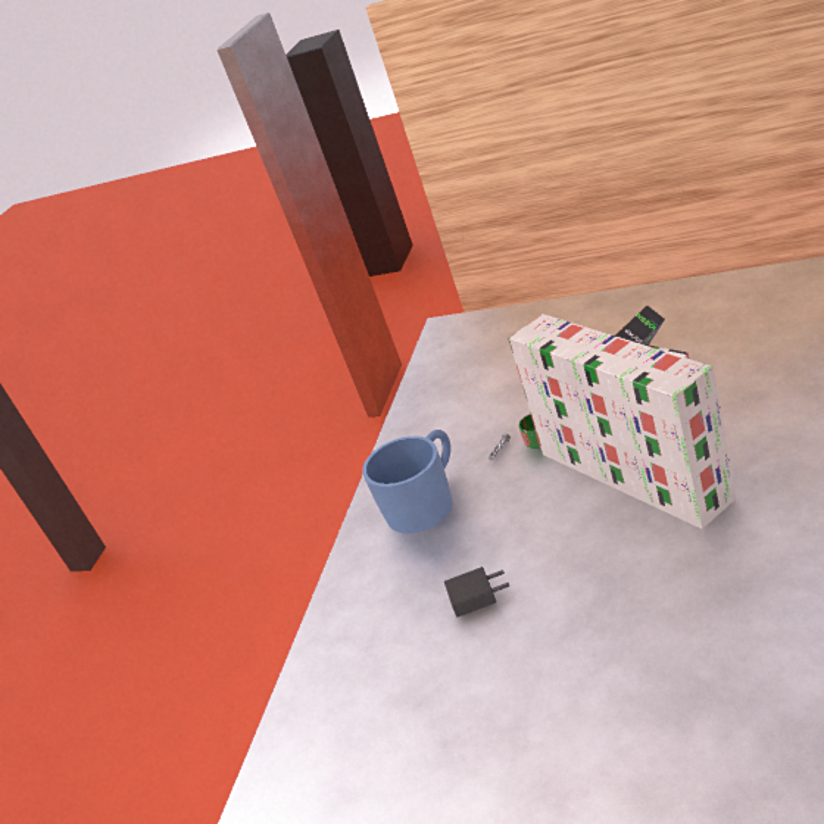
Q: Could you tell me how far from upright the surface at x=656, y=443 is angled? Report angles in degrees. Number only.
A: 0
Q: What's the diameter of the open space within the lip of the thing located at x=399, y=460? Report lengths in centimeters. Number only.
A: 7.5
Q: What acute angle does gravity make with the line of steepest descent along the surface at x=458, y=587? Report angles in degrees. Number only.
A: 90
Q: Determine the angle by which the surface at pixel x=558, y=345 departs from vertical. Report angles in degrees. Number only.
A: 89
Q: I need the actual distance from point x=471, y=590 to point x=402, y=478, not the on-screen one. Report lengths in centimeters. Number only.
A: 20.9
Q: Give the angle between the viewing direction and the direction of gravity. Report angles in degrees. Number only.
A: 58
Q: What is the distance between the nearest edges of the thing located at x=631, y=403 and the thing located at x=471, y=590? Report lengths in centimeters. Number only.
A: 15.3
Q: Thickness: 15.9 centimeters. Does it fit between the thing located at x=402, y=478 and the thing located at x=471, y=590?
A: No
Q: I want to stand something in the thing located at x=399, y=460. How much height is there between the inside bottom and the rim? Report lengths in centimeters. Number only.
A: 6.5
